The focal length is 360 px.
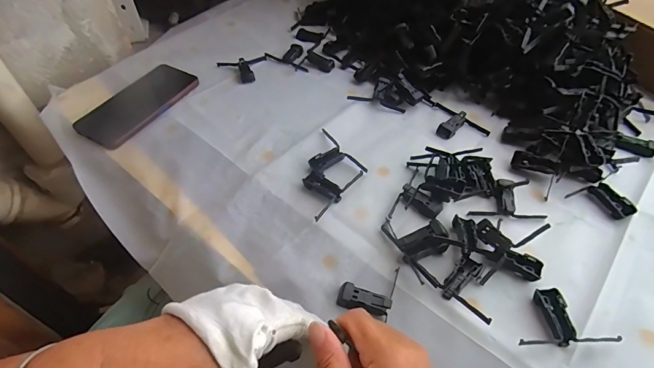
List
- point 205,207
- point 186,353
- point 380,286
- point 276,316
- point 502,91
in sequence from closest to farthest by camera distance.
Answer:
point 186,353 < point 276,316 < point 380,286 < point 205,207 < point 502,91

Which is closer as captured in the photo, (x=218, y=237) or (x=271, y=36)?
(x=218, y=237)

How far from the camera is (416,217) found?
15.78 inches

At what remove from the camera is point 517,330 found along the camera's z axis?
319 millimetres

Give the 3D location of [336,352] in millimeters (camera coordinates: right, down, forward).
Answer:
(6, 114, 244)

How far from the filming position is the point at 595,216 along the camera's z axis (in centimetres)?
39.8

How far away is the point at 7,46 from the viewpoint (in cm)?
51.8

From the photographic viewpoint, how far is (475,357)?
306mm

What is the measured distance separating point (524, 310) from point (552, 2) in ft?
1.33

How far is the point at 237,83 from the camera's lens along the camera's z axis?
1.791 feet

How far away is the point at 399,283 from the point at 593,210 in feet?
0.80

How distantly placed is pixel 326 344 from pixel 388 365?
0.149 ft

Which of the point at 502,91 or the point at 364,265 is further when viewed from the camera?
the point at 502,91

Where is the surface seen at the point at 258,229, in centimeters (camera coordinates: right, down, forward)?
(-7.3, 4.9, 38.5)

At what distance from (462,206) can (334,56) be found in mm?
328

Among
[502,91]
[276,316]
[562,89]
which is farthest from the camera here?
[502,91]

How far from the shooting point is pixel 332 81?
552mm

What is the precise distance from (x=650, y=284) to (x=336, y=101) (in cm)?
40.7

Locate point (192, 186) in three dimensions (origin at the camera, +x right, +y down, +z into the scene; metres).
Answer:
(-0.157, 0.003, 0.418)

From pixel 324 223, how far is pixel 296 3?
0.50 metres

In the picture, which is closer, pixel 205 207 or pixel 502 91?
pixel 205 207

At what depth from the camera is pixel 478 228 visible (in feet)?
1.23

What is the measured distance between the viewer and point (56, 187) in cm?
61.9
